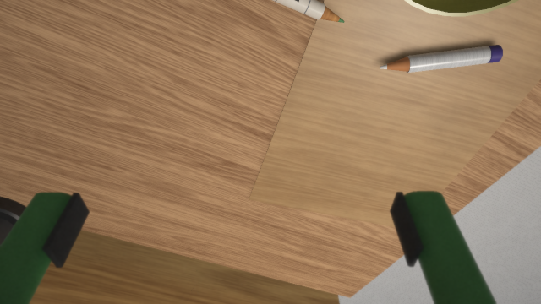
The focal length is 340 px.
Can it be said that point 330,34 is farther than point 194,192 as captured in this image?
No

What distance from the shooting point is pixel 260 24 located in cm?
33.9

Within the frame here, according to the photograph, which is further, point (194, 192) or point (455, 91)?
point (194, 192)

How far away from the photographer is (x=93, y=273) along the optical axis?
0.545 meters

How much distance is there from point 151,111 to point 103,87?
5.6 cm

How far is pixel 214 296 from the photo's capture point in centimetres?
60.9

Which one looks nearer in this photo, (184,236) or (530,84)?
(530,84)

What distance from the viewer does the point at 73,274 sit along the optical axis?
53.1cm

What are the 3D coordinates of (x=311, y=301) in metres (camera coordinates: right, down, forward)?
(0.083, 0.304, 0.696)

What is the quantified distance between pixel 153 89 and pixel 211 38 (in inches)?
3.57

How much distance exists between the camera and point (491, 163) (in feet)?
1.512

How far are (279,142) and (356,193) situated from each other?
146 mm

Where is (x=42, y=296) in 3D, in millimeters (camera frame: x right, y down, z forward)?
(-326, 207, 491)

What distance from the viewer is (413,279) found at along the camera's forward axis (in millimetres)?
2030

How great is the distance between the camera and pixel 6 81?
14.65 inches

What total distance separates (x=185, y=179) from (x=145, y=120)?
103 mm

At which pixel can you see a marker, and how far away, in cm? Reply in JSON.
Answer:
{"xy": [447, 59], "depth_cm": 34.6}

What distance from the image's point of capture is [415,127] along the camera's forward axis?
16.49 inches
